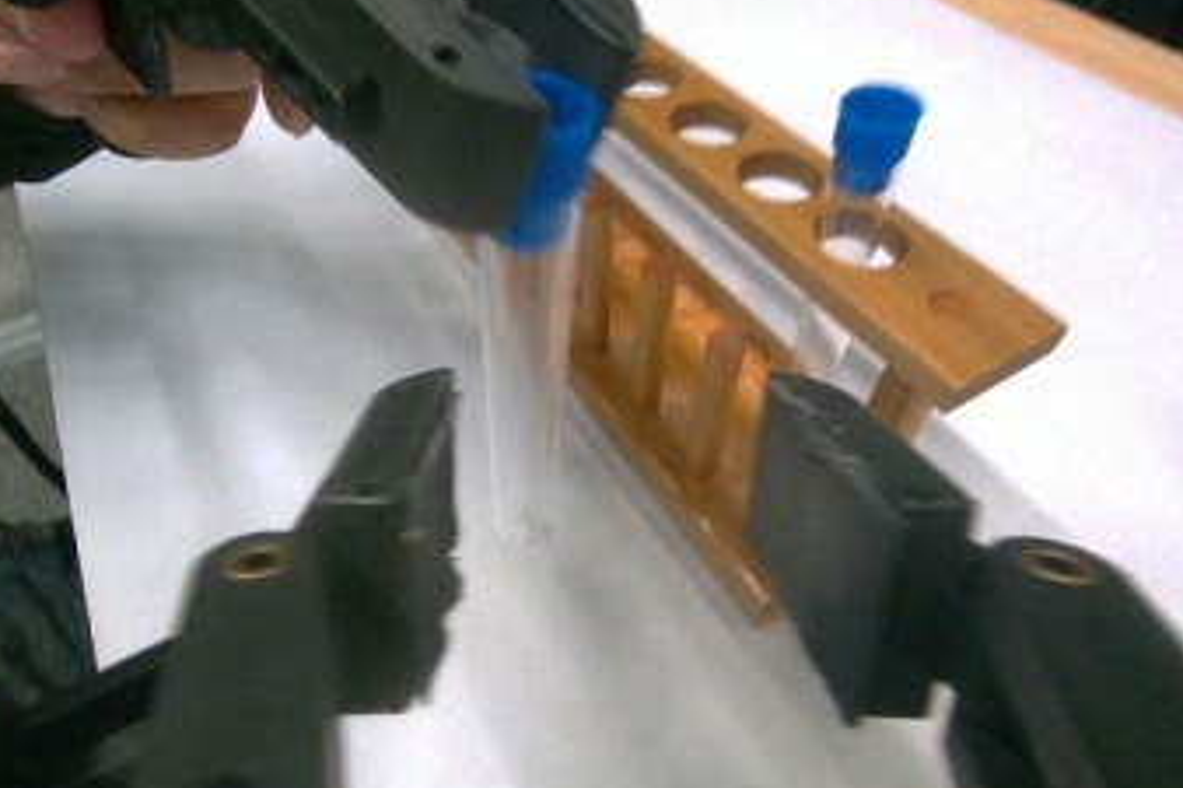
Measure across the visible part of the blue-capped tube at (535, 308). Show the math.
Actual size ≈ 1.3 cm
Edge pixels: (484, 302), (567, 312)
Size in pixels = sqrt((567 - 484)^2 + (312 - 302)^2) = 84 px
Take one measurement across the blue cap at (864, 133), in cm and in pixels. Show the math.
Actual size ≈ 1.5 cm
Edge pixels: (837, 123), (905, 150)
Size in pixels = sqrt((905 - 837)^2 + (150 - 123)^2) = 73 px
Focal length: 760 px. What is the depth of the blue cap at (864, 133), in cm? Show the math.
Depth = focal length * actual size / size in pixels = 760 * 1.5 / 73 = 15.6 cm
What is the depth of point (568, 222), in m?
0.102
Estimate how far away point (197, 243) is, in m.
0.328
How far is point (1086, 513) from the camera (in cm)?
23.2
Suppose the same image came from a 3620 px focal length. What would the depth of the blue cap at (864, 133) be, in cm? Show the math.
Depth = focal length * actual size / size in pixels = 3620 * 1.5 / 73 = 74.4 cm
